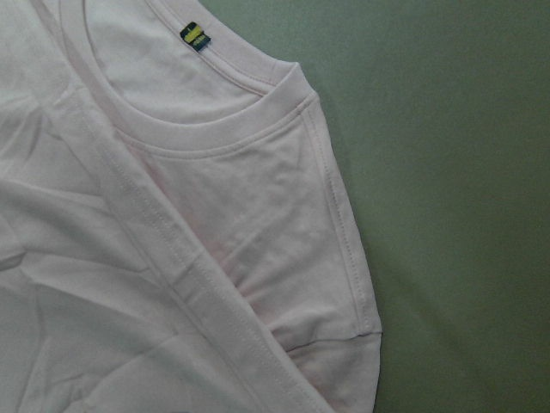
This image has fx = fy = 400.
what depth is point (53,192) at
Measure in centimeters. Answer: approx. 24 centimeters
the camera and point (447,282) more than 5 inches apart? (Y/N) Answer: Y
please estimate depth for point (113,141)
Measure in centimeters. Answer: approx. 24 centimeters
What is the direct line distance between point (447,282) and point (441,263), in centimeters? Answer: approx. 1 centimeter
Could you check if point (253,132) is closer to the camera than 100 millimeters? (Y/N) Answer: N
